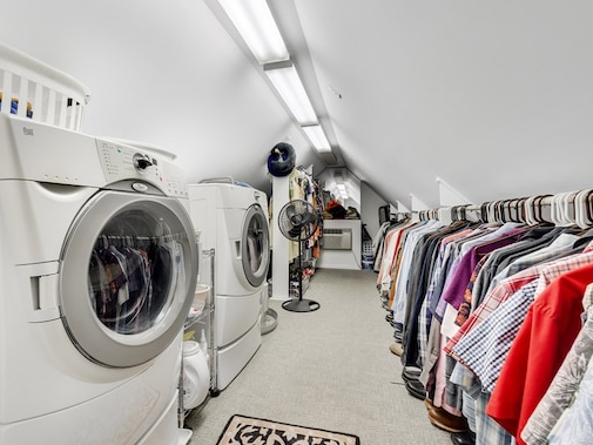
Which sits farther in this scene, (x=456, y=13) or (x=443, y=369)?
(x=443, y=369)

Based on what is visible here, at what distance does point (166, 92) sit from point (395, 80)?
1.26 metres

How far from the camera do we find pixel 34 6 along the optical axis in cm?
95

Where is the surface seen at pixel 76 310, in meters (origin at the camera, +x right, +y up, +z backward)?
(-0.57, -0.23, -0.73)

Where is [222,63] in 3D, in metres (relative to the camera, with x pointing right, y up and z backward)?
(-0.48, 1.01, -1.91)

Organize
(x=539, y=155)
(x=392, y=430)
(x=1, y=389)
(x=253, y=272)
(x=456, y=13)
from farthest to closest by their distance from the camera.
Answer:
1. (x=253, y=272)
2. (x=392, y=430)
3. (x=539, y=155)
4. (x=456, y=13)
5. (x=1, y=389)

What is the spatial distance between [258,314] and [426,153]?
166 cm

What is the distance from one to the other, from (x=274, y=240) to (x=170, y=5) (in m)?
2.78

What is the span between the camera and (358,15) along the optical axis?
1290mm

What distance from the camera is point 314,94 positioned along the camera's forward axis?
3011 mm

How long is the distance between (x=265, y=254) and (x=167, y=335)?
1.43m

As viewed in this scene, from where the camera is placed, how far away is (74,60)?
1.18m

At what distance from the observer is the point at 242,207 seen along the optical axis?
2014 mm

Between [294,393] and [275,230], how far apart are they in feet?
7.25

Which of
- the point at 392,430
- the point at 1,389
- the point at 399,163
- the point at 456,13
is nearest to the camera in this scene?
the point at 1,389

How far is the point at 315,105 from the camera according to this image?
10.9 ft

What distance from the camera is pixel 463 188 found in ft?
7.05

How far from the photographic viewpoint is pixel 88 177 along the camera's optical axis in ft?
2.58

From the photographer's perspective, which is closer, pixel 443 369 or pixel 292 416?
pixel 443 369

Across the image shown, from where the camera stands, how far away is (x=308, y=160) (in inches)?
228

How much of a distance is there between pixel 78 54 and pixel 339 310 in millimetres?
3196

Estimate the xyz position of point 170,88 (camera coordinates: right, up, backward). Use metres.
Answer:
(-0.74, 0.78, -1.71)

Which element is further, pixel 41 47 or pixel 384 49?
pixel 384 49
